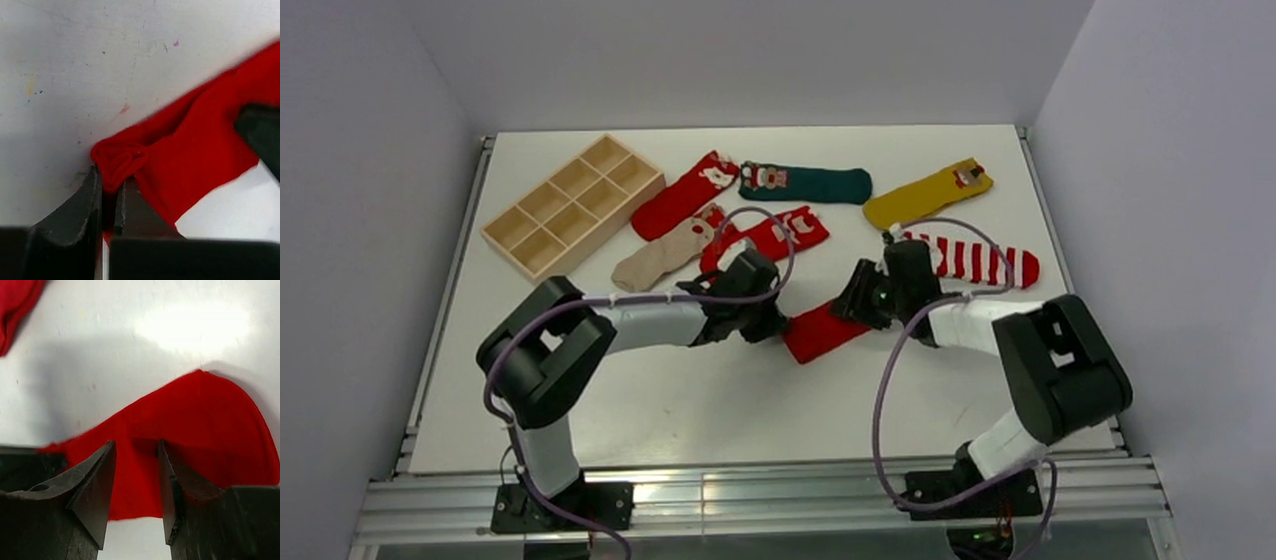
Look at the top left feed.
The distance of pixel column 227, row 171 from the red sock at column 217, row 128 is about 3.1 centimetres.
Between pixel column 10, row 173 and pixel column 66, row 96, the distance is 4.1 centimetres.
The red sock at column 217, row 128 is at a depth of 18.2 centimetres.
